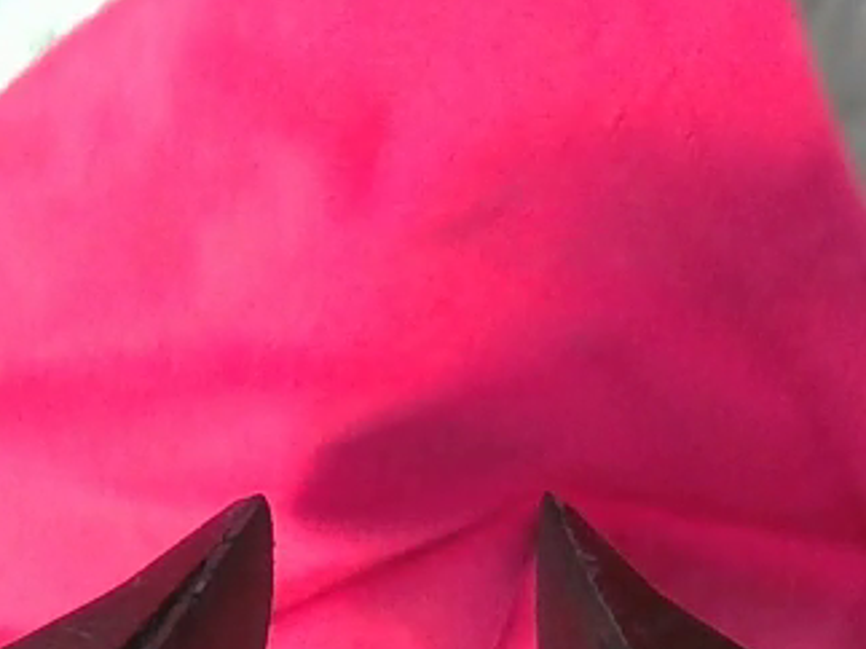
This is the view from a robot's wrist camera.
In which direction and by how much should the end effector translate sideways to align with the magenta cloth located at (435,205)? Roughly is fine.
Right by 5mm.
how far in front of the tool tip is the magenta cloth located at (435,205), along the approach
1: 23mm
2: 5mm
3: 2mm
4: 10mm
1: 23mm
